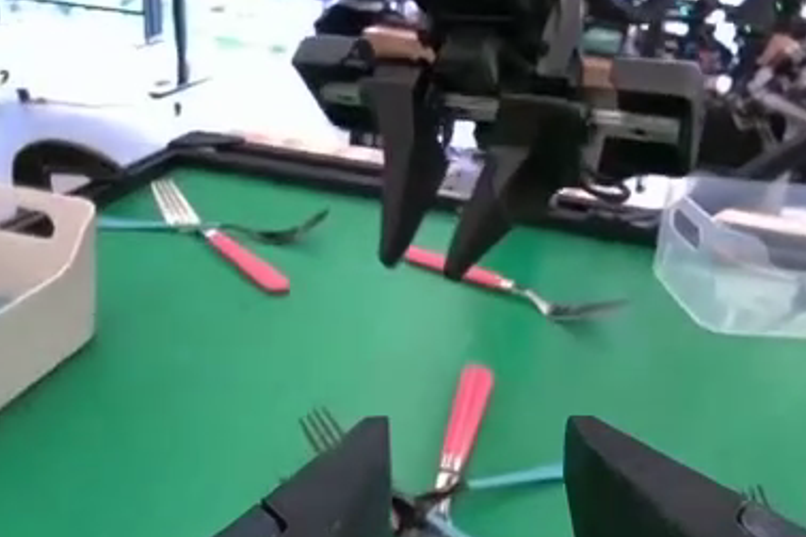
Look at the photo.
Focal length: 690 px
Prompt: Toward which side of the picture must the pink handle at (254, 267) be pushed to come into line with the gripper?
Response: right

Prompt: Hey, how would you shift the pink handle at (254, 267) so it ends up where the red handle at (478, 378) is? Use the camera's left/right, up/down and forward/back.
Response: right 0.16 m, down 0.08 m and back 0.10 m

